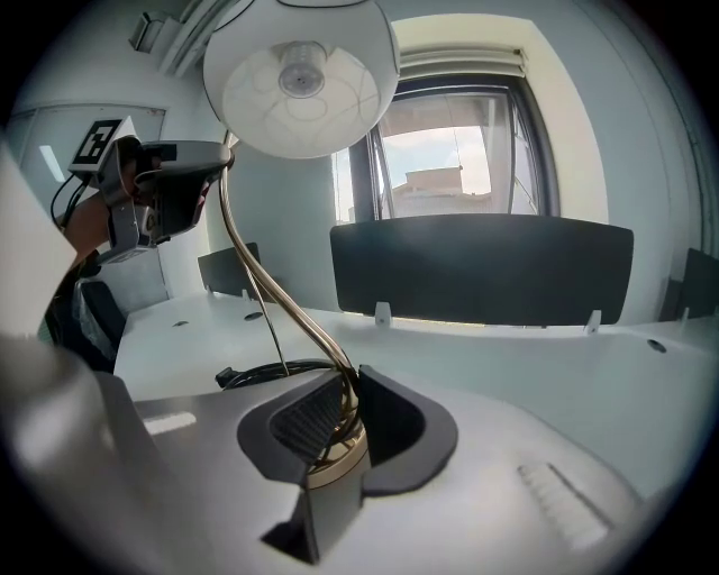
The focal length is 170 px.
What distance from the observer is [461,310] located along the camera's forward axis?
0.33 m

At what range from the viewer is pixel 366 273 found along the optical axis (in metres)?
0.41

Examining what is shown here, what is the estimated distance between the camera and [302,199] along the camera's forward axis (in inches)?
25.81

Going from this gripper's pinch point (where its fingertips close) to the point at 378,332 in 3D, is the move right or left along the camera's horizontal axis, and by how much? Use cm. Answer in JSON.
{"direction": "right", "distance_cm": 5.2}

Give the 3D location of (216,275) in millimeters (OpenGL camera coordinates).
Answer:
(-820, 53, -811)

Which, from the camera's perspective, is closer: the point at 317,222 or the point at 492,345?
the point at 492,345

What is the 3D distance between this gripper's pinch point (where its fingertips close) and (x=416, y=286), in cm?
29.5

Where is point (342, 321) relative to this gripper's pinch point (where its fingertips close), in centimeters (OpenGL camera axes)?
(-3.9, -4.9, -35.2)

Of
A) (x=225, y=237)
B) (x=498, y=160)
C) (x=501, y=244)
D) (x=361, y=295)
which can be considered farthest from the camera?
(x=225, y=237)

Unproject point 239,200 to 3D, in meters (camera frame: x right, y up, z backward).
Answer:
(-0.707, 0.503, -0.830)

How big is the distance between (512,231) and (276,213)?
87.1 cm

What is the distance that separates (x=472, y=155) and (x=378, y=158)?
419 mm

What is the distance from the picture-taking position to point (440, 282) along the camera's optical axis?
0.34 meters

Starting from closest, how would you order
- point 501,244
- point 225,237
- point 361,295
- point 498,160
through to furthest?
point 501,244 < point 361,295 < point 498,160 < point 225,237

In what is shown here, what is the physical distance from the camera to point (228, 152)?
12.8cm

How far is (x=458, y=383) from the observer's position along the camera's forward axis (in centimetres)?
21.5

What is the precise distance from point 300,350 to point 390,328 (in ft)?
0.70

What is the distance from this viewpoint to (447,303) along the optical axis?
34.4 centimetres

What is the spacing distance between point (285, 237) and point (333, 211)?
10.97 inches

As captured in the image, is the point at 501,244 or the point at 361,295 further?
the point at 361,295

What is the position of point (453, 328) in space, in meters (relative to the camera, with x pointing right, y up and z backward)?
(0.223, -0.103, -0.364)

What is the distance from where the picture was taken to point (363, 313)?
451 mm

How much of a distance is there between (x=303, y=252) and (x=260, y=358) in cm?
50.9

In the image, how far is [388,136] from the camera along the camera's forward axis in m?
0.63

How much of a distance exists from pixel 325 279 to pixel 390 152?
65.3 centimetres

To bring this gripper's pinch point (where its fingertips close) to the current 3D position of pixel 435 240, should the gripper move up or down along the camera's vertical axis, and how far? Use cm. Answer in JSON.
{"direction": "up", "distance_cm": 14.1}
